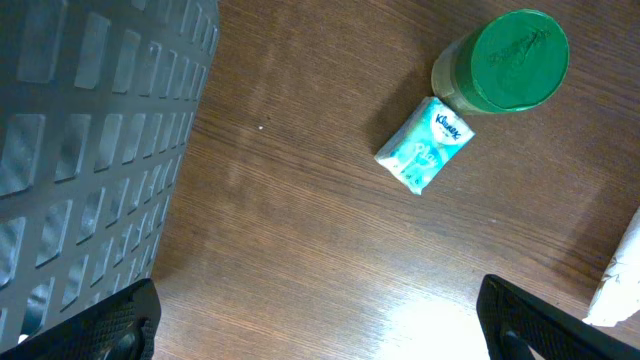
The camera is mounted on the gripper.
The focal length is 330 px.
measured fingertip distance to the green-lidded jar near (498, 73) (centimetres) = 20.2
the mint-green packet near (434, 134) camera range (centimetres) = 27.6
the grey basket near (105, 64) offset from the fingertips along pointing direction (centimetres) = 5.8
